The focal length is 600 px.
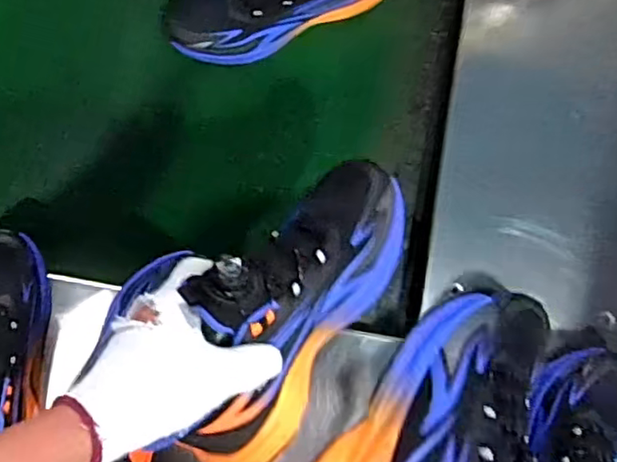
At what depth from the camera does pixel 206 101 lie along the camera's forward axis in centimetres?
66.3

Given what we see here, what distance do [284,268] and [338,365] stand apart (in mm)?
274

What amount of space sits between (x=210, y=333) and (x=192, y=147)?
0.305 meters

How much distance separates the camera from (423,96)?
2.349 ft

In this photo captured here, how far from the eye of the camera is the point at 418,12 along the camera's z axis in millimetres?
703

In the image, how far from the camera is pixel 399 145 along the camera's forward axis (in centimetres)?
71.5

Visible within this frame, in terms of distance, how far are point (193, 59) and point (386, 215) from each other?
0.313m

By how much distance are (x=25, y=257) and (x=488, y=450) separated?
0.432m

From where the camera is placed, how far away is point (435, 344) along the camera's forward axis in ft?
1.711

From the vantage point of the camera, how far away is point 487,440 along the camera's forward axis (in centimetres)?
48.9

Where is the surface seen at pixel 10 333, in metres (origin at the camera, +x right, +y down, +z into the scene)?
(-0.277, 0.095, 0.530)

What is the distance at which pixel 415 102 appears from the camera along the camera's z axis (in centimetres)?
71.6

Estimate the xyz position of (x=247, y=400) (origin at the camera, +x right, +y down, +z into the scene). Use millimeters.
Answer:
(-48, 120, 443)

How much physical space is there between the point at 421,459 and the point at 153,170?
0.394 m

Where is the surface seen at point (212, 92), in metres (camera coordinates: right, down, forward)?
(-0.111, -0.159, 0.663)

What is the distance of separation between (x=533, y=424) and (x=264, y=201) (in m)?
0.353

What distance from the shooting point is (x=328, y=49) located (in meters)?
0.679

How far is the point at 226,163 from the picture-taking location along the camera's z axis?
2.176 feet
